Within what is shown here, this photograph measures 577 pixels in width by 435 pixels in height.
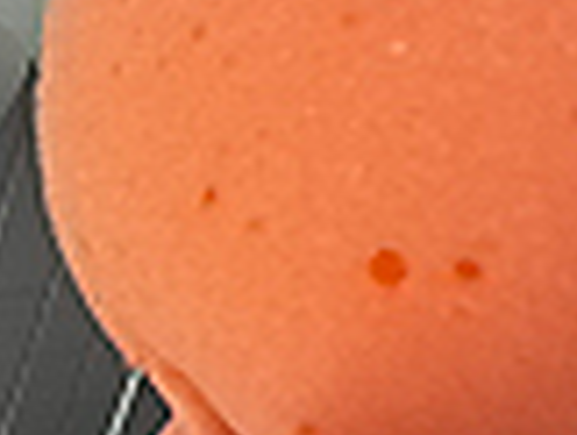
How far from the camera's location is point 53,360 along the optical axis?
65.3 cm

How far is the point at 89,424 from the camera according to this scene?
2.428 feet

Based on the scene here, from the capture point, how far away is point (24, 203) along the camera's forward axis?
0.539 metres

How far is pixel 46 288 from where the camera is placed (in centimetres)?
60.2

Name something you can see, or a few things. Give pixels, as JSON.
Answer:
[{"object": "sponge", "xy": [430, 146]}]

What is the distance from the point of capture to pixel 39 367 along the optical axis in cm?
64.2

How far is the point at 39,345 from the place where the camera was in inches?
24.72

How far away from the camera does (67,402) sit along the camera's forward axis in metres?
0.696

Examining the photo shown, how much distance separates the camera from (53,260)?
589mm

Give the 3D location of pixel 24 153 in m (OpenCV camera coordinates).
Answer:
(-0.229, -0.055, 0.516)

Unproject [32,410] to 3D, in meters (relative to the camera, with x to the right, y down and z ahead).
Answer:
(-0.280, 0.210, 0.663)
